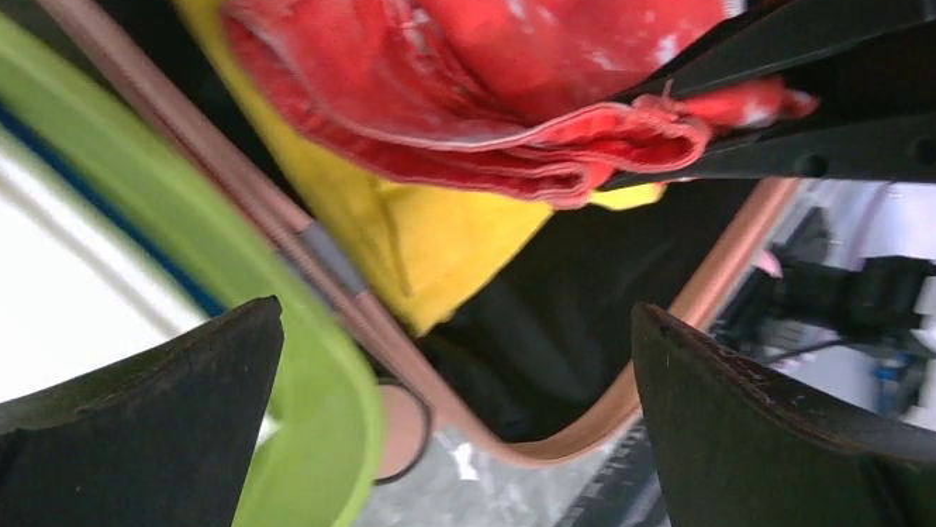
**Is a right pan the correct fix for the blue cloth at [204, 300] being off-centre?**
no

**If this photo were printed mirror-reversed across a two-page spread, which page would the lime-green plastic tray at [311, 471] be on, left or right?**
right

